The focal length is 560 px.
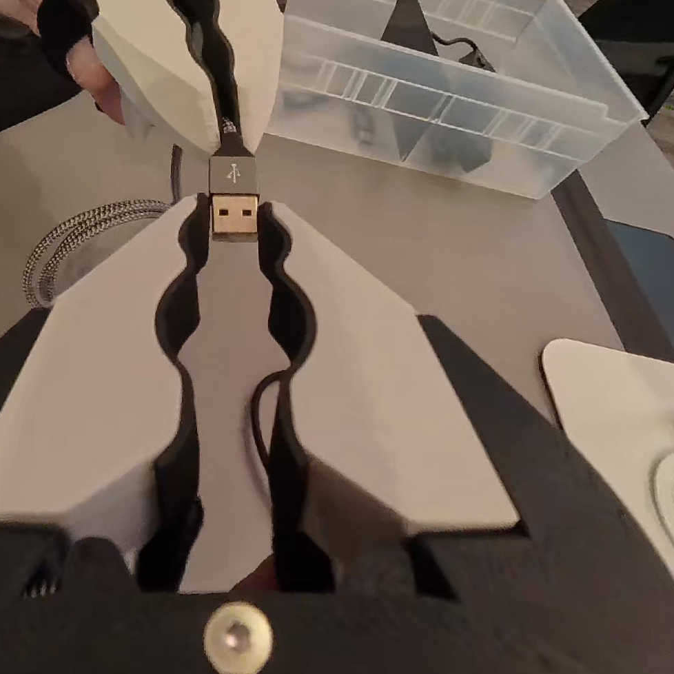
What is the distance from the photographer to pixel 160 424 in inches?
2.89

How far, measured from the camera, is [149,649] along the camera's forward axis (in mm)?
51

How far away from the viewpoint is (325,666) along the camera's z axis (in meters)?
0.053

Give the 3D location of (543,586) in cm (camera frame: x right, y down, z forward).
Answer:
(2.0, 2.5, 6.7)

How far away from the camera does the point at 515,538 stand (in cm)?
7.1

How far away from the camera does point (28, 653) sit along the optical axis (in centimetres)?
4.9

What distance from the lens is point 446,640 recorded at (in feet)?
0.187

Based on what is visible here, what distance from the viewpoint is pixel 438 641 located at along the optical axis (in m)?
0.057

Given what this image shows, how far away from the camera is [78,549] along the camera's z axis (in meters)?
0.059

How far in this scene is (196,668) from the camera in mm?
51
